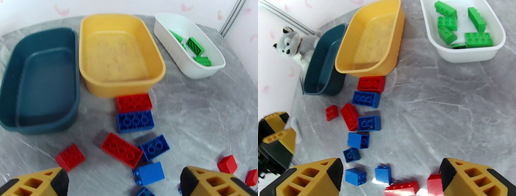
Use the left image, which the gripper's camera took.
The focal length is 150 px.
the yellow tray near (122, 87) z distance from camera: 25.1 centimeters
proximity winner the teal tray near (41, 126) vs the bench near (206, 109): The teal tray
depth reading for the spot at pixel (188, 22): 43.8 centimeters
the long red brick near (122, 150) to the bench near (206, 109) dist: 23.5 centimeters
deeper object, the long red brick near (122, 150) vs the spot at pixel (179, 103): The spot at pixel (179, 103)
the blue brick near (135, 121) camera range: 26.5 centimeters
